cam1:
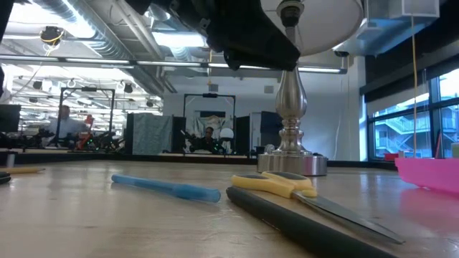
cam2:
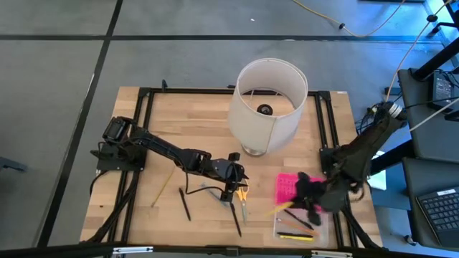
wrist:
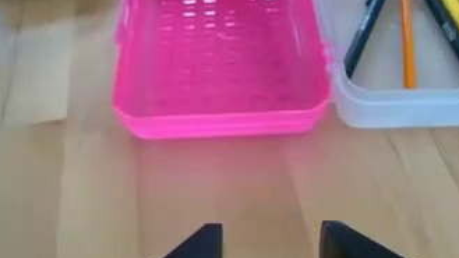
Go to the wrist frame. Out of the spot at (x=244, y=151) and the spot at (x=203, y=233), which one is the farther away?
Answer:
The spot at (x=244, y=151).
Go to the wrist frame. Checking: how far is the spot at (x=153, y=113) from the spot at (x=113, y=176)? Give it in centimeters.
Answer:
5.3 cm.
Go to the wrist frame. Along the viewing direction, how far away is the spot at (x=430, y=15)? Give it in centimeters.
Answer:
37.1 cm.
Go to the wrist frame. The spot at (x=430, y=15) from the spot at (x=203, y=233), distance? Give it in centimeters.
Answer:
34.0 cm.
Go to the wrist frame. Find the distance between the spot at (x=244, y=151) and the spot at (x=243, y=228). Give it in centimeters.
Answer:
5.6 cm.
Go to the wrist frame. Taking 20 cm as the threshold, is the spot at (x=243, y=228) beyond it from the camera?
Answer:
Yes.
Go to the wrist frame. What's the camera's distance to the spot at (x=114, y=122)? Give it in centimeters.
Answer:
31.3 cm.
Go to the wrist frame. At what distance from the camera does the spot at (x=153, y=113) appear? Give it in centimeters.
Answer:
30.8 cm.
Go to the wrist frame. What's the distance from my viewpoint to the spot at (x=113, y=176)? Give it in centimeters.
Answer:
28.3 cm.
